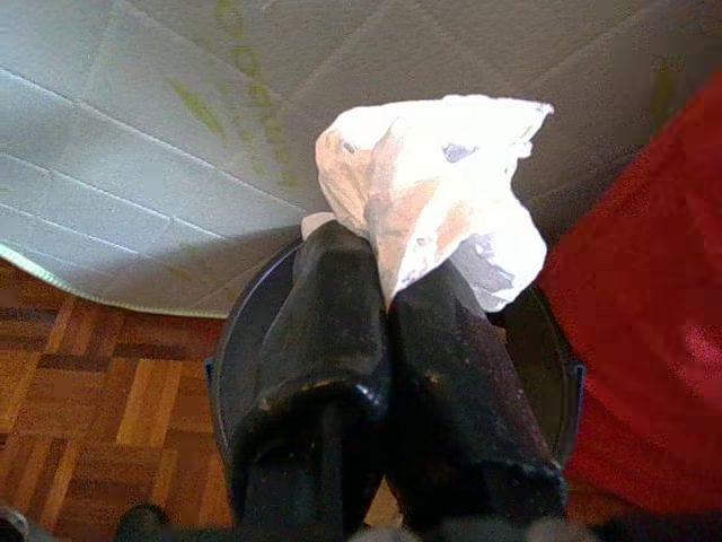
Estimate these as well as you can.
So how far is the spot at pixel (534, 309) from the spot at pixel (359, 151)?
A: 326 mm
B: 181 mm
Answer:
A
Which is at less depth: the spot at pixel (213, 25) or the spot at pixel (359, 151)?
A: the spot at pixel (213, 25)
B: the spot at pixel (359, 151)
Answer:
B
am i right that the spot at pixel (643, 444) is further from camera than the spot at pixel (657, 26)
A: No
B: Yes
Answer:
B
